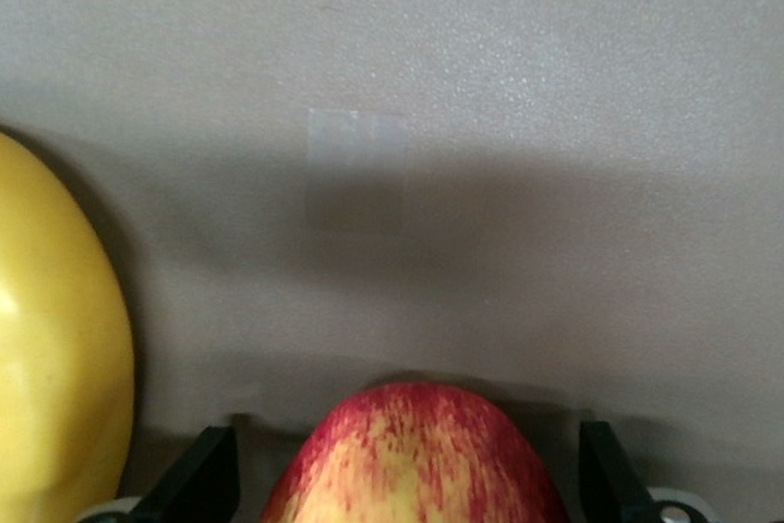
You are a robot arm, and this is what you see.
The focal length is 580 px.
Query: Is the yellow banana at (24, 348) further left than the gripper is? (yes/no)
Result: Yes
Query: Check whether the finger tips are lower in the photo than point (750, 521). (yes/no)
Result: No.
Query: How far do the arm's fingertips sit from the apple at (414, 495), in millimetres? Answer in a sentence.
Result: The straight-line distance between the gripper tips and the apple at (414, 495) is 68 mm.
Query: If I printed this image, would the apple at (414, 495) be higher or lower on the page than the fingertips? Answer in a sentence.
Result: In the image, the apple at (414, 495) appears lower than the fingertips.
